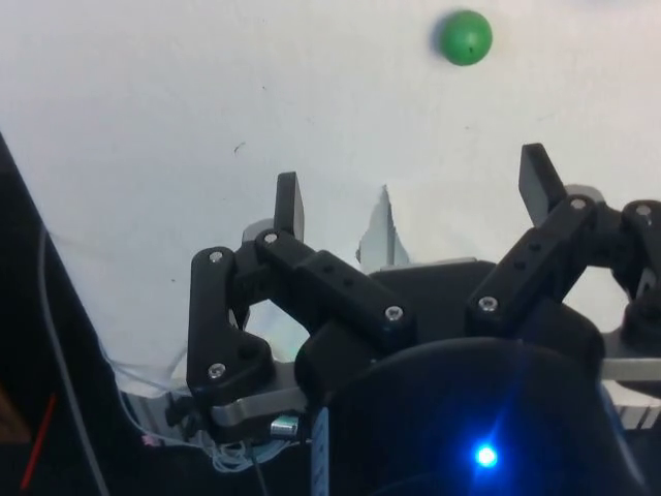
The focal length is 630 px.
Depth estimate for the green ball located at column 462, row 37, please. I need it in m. From the viewpoint of this photo, the green ball located at column 462, row 37 is 0.513 metres away.
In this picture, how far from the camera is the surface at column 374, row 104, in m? The surface at column 374, row 104 lies at roughly 0.594 metres from the camera.
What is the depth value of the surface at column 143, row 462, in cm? The estimated depth of the surface at column 143, row 462 from the camera is 106.6 centimetres.
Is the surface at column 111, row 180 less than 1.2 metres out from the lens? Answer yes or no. Yes.
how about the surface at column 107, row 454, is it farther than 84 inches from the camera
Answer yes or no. No.
